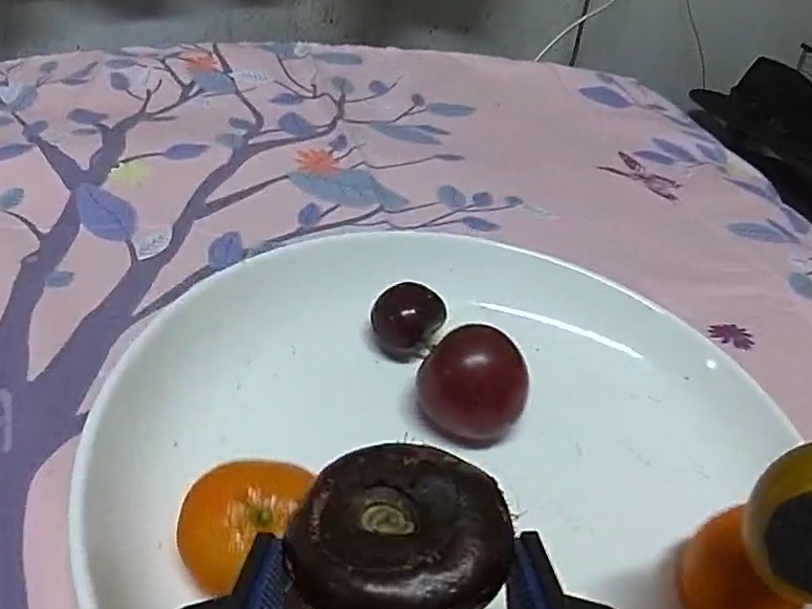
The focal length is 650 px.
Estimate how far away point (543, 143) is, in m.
0.46
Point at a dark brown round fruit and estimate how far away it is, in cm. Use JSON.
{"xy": [399, 549], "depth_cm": 10.7}
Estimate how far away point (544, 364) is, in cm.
26.1
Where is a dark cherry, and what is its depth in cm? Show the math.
Location: (407, 319)
Opposite edges: (382, 352), (426, 286)
Apparent size = sqrt((426 - 382)^2 + (352 - 286)^2) = 79 px
True size: about 3.0 cm
Distance = focal length * true size / apparent size = 650 * 3.0 / 79 = 24.7 cm
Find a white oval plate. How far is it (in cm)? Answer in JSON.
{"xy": [614, 458], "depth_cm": 23.5}
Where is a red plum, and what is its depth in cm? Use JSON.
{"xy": [473, 385], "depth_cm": 21.1}
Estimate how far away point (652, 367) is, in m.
0.26
